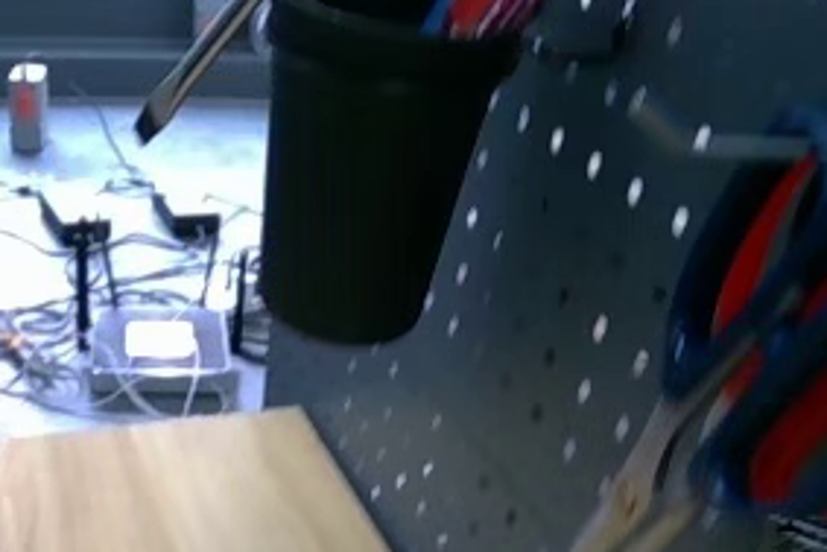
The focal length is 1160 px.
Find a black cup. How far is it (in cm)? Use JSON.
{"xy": [378, 100], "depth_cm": 32.5}
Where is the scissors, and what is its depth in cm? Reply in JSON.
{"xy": [819, 349], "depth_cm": 22.8}
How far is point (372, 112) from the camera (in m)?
0.33
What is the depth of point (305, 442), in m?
0.65
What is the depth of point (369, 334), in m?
0.39
